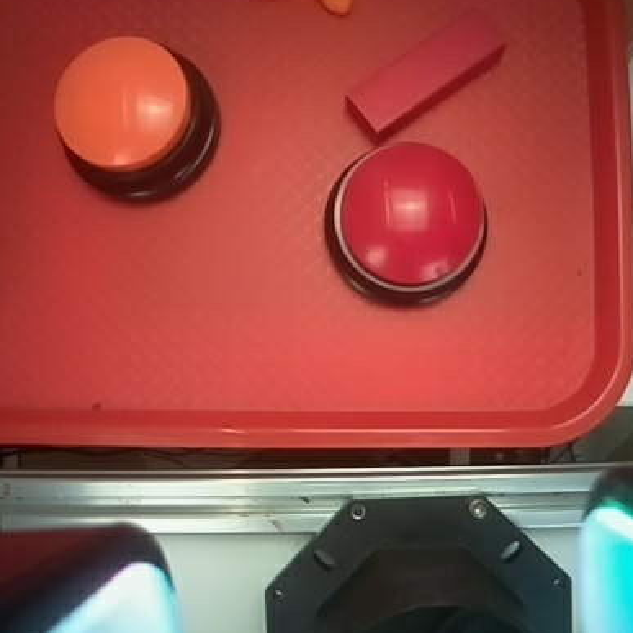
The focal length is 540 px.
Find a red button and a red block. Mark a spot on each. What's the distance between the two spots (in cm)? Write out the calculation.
Red button: at (411, 218), depth ≈ 26.8 cm
Red block: at (424, 74), depth ≈ 29.0 cm
Offset in the image plane ≈ 8.6 cm
Depth offset = 29.0 - 26.8 = 2.2 cm
Straight-line distance = sqrt(offset in the image plane^2 + depth offset^2) = sqrt(8.6^2 + 2.2^2) = 8.9 cm
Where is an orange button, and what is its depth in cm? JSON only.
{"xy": [128, 108], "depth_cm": 26.2}
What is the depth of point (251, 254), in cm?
29.7
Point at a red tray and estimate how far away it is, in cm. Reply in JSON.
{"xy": [604, 291], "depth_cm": 29.8}
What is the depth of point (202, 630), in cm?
28.1
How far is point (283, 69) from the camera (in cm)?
30.0
